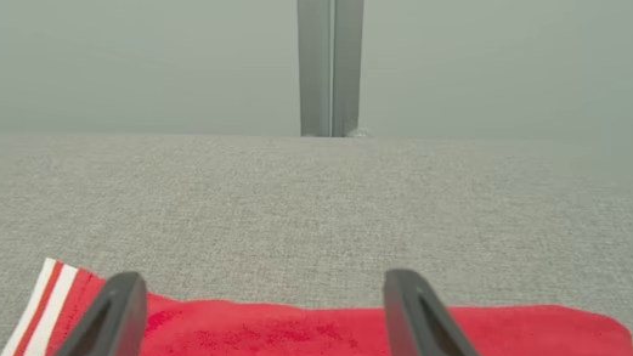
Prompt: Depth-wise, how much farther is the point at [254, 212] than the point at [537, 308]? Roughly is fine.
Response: The point at [254, 212] sits 7 centimeters further back.

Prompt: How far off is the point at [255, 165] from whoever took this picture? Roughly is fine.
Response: Maybe 39 centimeters.

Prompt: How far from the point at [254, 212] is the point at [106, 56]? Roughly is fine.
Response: About 42 centimeters, straight-line.

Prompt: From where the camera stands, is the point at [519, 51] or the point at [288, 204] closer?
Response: That's the point at [288, 204].

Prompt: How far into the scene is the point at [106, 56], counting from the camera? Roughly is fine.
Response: Estimated at 67 centimeters.

